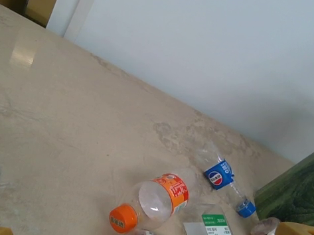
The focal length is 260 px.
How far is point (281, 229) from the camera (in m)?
0.087
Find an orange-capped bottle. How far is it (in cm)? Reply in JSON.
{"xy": [152, 200], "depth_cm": 32.9}
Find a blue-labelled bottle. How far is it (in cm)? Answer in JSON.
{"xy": [222, 174], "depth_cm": 47.6}
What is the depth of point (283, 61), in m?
0.600
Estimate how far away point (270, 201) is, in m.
0.522
